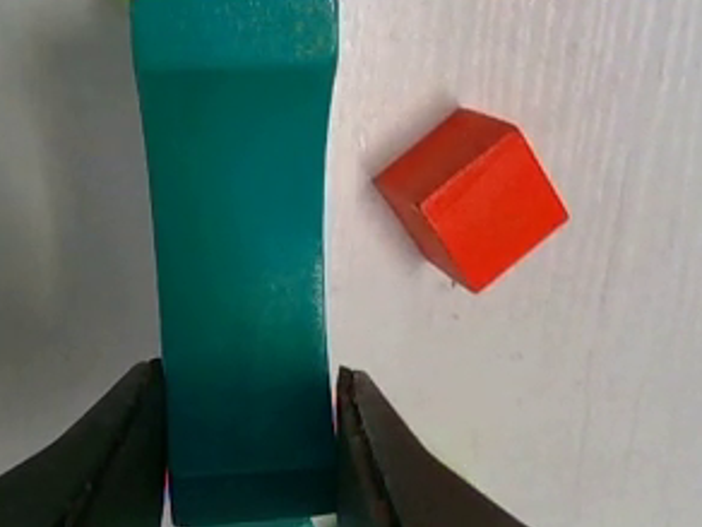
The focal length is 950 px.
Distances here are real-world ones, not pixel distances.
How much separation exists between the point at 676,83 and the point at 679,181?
2.4 centimetres

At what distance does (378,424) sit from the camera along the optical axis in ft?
0.383

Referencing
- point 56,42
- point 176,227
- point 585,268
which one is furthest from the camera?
point 585,268

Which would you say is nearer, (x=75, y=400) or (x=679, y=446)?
(x=75, y=400)

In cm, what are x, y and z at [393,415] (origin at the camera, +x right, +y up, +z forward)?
(0.5, -2.0, 12.2)

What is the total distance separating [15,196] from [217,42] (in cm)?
8.0

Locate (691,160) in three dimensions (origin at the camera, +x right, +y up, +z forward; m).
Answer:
(0.080, 0.024, 0.228)

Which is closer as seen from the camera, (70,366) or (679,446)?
(70,366)

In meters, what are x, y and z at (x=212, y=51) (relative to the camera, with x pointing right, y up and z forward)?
(-0.017, 0.026, 0.117)

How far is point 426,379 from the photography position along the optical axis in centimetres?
22.2

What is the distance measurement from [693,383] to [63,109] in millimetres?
171

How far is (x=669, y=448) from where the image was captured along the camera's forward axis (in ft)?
0.826

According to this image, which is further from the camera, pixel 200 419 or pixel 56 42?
pixel 56 42

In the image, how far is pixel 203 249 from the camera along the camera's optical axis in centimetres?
12.8

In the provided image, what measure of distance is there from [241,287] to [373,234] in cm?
7.9

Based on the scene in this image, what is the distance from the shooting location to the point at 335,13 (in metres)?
0.119

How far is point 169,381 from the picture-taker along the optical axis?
0.431 feet

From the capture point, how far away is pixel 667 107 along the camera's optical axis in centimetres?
22.2

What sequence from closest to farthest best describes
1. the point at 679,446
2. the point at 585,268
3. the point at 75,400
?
the point at 75,400 < the point at 585,268 < the point at 679,446

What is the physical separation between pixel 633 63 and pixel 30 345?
14.5 cm

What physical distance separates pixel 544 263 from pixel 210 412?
11.3 centimetres

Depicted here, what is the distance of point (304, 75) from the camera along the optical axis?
4.76 inches

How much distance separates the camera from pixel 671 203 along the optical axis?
23.0cm
